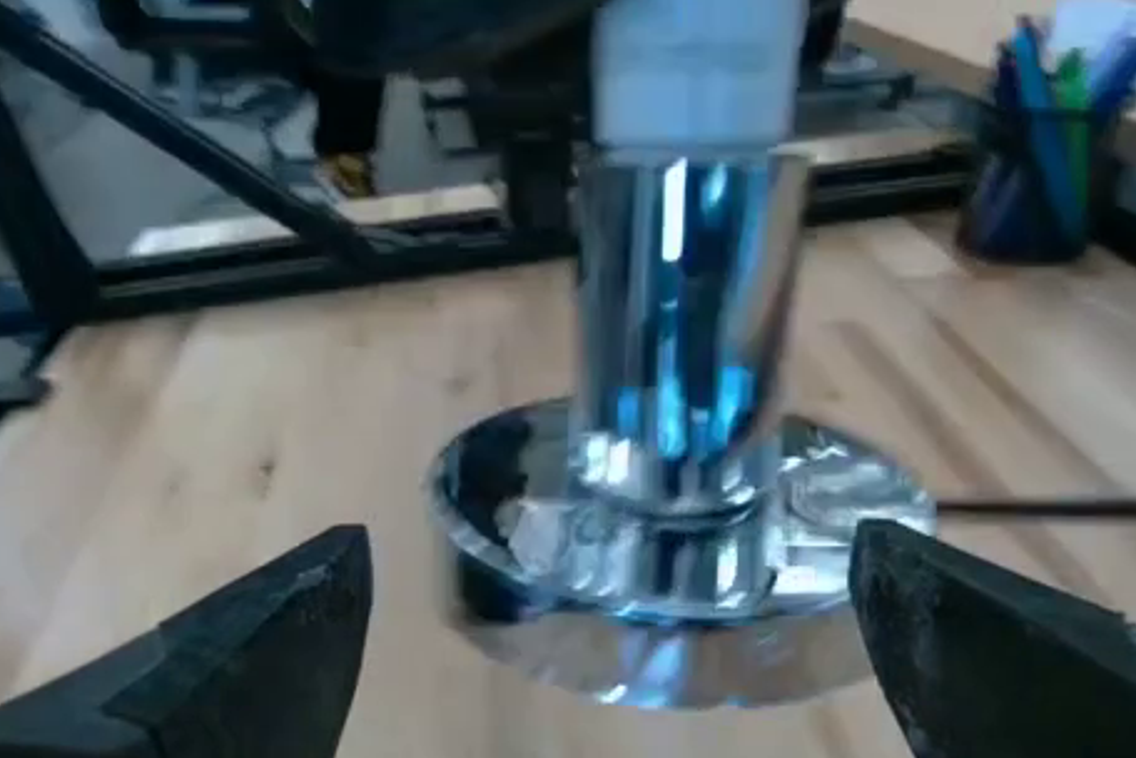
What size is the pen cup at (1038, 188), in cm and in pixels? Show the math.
True size ≈ 9.4 cm
Edge pixels: (1022, 262), (1055, 111)
Size in the image = √((1055 - 1022)² + (262 - 111)²) = 155 px
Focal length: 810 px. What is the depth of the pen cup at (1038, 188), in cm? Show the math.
Distance from the camera = focal length · true size / size in the image = 810 · 9.4 / 155 = 49.1 cm
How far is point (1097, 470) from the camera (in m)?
0.364
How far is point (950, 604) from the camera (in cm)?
8.5
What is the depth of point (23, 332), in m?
0.588
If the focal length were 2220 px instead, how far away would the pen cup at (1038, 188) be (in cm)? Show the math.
Distance from the camera = focal length · true size / size in the image = 2220 · 9.4 / 155 = 134.6 cm
